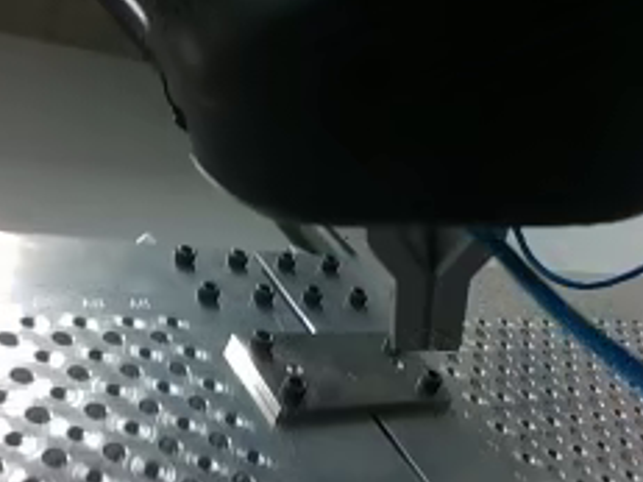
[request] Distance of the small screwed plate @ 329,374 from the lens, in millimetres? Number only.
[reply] 367
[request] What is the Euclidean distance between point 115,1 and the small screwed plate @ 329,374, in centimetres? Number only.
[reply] 57.2
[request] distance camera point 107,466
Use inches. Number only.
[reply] 10.9
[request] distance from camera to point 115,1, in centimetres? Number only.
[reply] 82.4
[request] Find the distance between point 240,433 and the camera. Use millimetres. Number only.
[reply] 319
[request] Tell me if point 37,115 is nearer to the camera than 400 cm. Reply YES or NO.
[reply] YES
